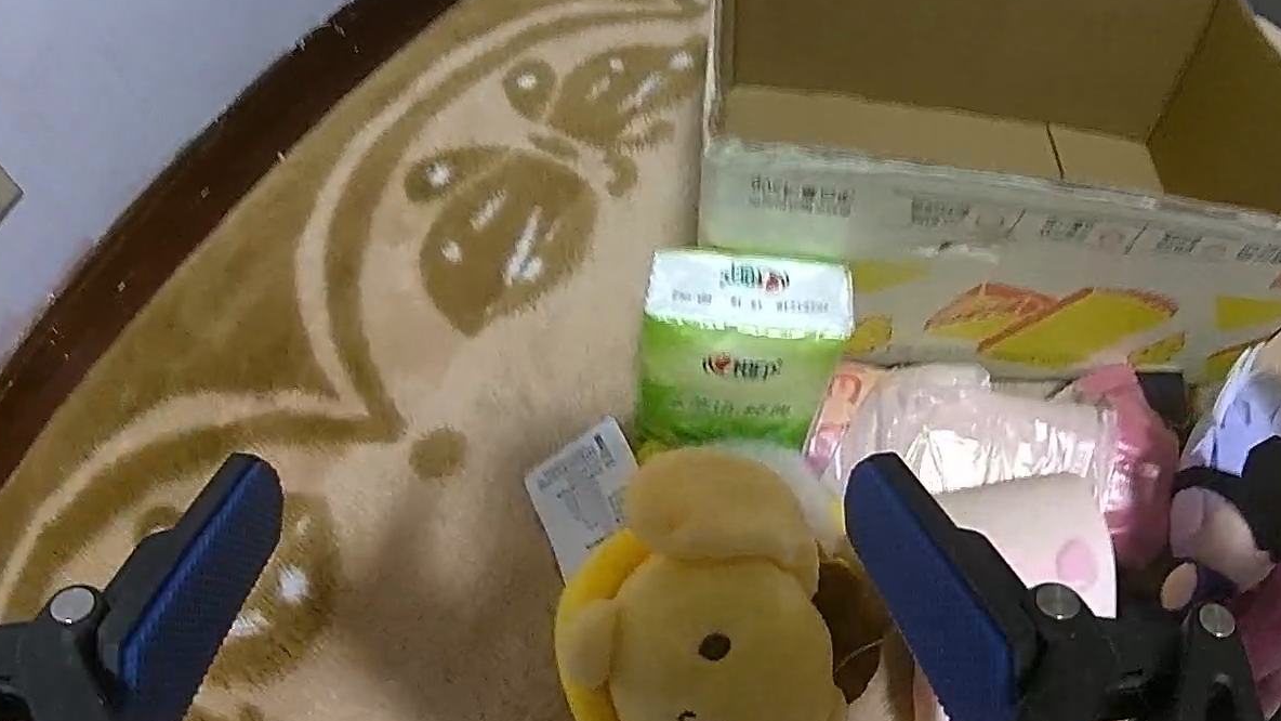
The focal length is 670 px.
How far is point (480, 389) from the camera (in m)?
0.24
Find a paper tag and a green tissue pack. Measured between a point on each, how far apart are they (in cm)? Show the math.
Paper tag: pixel (576, 489), depth ≈ 20.0 cm
Green tissue pack: pixel (744, 338), depth ≈ 15.7 cm
Difference in the image plane ≈ 6.6 cm
Depth difference = 20.0 - 15.7 = 4.3 cm
Total distance = √(difference in the image plane² + depth difference²) = √(6.6² + 4.3²) = 7.9 cm
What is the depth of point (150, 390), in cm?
26.8
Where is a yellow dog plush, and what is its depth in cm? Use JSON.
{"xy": [690, 631], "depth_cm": 12.4}
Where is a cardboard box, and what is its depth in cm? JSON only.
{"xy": [1057, 157], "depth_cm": 25.3}
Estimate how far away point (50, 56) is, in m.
0.71
